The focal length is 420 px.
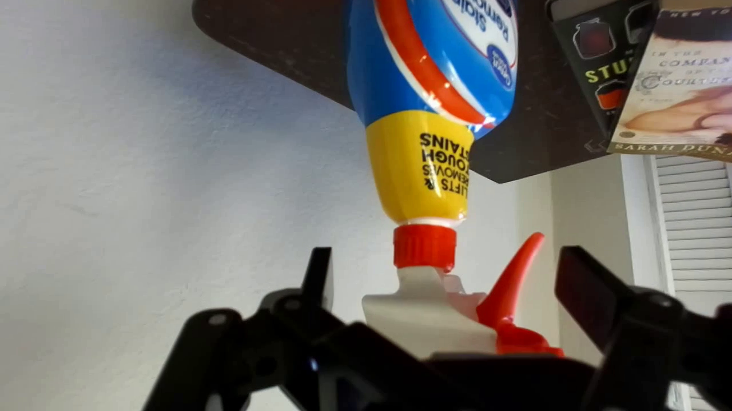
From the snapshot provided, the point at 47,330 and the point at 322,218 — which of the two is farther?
the point at 322,218

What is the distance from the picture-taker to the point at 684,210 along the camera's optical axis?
140.4 cm

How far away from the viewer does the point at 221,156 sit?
641 millimetres

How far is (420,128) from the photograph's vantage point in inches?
8.15

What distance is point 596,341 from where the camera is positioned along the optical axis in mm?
135

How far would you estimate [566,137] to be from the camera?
19.98 inches

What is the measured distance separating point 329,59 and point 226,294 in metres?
0.375

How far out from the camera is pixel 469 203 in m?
1.045

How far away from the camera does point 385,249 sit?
83.4 cm

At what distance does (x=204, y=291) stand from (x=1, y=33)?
39.1 cm

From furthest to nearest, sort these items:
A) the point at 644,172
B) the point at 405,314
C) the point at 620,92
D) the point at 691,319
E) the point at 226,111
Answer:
the point at 644,172
the point at 226,111
the point at 620,92
the point at 405,314
the point at 691,319

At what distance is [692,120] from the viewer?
352 millimetres

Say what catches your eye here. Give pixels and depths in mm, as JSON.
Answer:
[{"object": "spray bottle", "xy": [420, 165], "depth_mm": 205}]

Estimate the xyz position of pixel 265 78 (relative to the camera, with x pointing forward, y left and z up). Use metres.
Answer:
(0.715, 0.177, 0.223)

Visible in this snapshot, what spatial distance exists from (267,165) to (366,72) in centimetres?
50.1

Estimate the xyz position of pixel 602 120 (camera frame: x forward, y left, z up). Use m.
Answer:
(0.420, -0.233, 0.089)

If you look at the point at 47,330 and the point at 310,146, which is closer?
the point at 47,330

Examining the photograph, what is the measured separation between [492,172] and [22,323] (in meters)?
0.615
